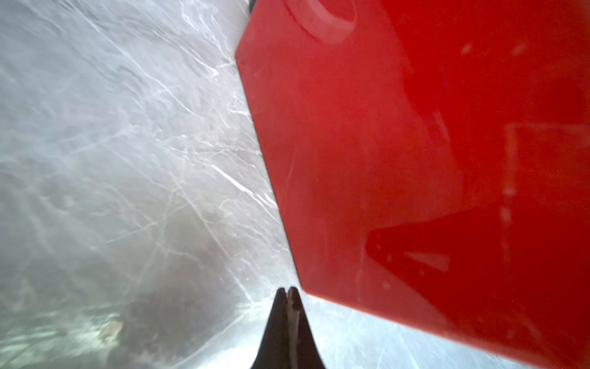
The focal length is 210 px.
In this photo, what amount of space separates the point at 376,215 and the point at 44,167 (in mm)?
156

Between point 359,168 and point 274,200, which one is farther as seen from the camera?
point 274,200

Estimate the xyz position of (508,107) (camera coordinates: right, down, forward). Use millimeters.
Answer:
(54, -17, 51)

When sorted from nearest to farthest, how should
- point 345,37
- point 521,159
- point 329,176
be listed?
point 521,159
point 345,37
point 329,176

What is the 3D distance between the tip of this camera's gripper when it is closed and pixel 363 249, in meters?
0.040

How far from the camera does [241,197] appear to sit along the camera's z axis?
141 mm

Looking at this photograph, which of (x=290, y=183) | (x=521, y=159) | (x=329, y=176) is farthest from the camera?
(x=290, y=183)

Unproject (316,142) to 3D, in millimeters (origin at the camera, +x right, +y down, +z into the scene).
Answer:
(15, -19, 107)

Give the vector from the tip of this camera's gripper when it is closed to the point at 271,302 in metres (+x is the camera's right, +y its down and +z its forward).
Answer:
(-0.011, 0.024, 0.040)

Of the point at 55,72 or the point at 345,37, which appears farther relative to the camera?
the point at 55,72

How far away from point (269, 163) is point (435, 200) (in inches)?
4.06

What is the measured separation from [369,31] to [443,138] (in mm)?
45

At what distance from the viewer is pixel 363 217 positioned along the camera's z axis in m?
0.092

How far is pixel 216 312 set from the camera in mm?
120

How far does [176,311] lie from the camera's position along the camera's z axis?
4.38 inches

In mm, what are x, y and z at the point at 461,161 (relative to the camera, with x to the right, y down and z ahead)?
(51, -5, 61)

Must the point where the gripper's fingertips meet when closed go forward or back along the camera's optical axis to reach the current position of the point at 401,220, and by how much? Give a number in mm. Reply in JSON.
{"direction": "back", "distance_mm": 17}

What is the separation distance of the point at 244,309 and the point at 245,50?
161 millimetres

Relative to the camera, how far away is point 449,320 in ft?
0.231

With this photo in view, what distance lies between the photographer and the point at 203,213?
0.418ft

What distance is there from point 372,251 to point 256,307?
8.3 cm

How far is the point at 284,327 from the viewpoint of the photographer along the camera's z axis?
0.071 meters

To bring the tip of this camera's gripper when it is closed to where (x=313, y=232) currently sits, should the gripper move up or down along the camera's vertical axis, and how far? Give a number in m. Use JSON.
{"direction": "up", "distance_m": 0.022}

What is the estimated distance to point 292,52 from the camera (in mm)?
110

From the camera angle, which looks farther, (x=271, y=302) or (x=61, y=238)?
(x=271, y=302)

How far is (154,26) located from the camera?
137mm
